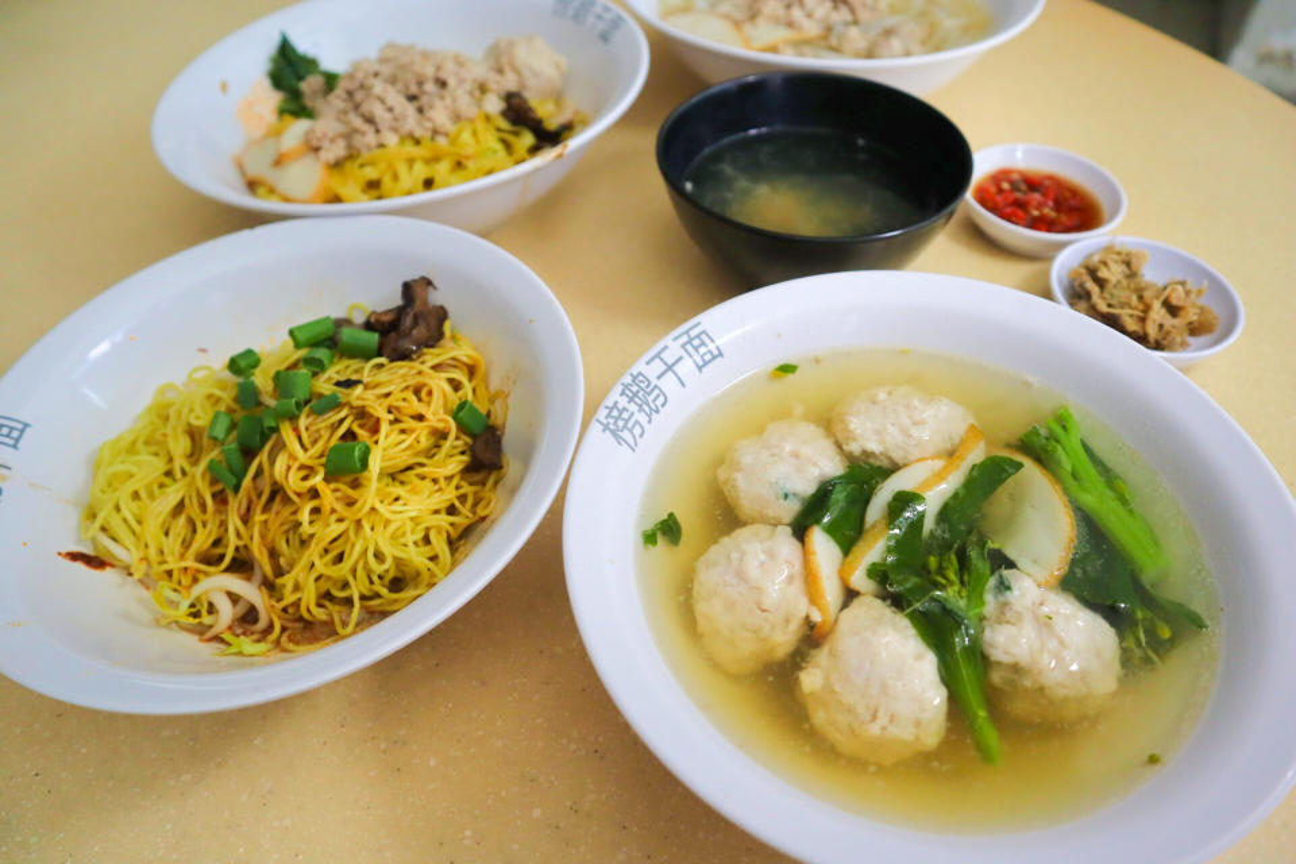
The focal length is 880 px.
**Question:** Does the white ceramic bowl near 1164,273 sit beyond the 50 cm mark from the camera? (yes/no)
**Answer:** no

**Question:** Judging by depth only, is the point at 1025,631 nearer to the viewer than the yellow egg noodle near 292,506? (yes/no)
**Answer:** yes

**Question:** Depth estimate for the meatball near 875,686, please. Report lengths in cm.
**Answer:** 21.3 cm or so.

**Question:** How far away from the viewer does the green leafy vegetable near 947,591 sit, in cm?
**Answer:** That's 23.0 cm.

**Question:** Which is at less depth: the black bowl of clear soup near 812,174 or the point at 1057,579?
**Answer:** That would be the point at 1057,579.

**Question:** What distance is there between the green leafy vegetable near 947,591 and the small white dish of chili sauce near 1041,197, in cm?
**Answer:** roughly 21.1 cm

